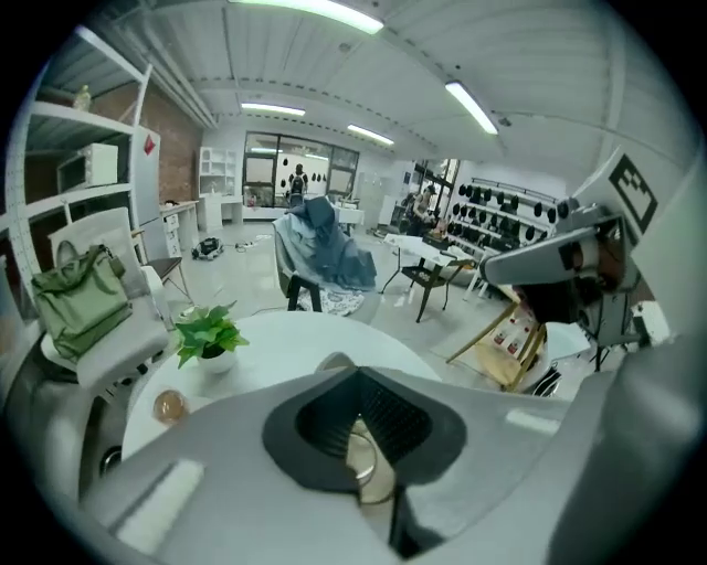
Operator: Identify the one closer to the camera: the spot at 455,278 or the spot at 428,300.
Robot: spot at 428,300
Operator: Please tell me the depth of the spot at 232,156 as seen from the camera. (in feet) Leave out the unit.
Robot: 9.5
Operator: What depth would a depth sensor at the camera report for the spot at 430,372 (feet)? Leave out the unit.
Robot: 0.9
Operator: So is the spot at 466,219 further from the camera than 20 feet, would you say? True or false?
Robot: false
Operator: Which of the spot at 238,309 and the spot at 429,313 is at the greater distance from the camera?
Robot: spot at 429,313
